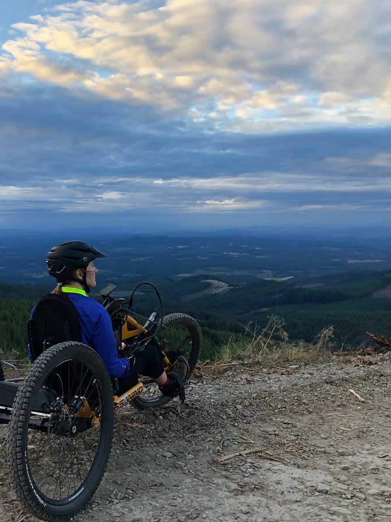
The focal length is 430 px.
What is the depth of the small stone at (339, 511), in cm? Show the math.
Edge pixels: (330, 508), (351, 513)
Physical size ≈ 17.5 cm
Size in the image = sqrt((351 - 330)^2 + (513 - 508)^2) = 22 px
Distance = focal length * physical size / size in the image = 430 * 17.5 / 22 = 342.0 cm
